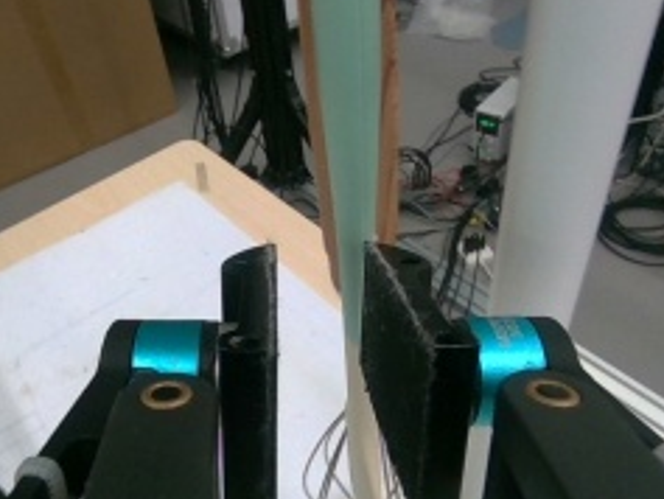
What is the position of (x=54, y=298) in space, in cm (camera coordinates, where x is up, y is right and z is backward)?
(-5.0, -28.3, -59.2)

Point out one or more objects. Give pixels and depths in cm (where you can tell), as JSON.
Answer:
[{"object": "pole", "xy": [592, 121], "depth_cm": 10.9}, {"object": "teal handle", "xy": [351, 107]}]

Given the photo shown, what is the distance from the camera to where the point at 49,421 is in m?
0.48

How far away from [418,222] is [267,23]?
619mm

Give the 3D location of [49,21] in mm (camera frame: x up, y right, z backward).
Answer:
(676, -836, -1731)

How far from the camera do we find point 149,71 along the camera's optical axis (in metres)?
2.01

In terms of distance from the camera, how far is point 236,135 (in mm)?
1568

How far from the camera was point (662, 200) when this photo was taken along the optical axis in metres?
1.57

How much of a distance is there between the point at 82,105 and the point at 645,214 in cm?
164.7

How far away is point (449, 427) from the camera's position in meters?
0.08

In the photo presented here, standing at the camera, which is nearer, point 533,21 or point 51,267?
point 533,21

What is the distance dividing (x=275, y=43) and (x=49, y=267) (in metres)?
0.99

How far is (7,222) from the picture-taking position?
1.75m

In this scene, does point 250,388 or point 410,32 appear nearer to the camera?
point 250,388

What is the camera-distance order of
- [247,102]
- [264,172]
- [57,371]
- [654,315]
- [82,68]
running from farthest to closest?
[82,68]
[264,172]
[247,102]
[654,315]
[57,371]

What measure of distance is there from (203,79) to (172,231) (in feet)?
2.80

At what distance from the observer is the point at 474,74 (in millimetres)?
2161

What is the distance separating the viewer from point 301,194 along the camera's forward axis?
1.70m
